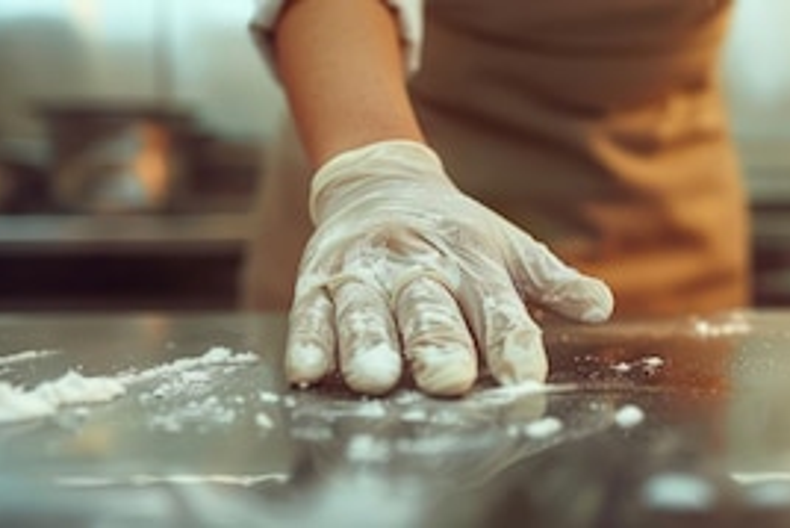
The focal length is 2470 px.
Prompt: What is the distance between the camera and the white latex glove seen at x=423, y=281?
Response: 1.25 m

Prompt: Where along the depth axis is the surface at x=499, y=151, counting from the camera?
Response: 1.88 m

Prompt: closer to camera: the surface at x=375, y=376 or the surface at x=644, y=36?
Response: the surface at x=375, y=376

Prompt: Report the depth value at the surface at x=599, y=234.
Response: 1.88 m

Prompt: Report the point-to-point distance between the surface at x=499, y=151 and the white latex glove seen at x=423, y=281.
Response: 0.63 m

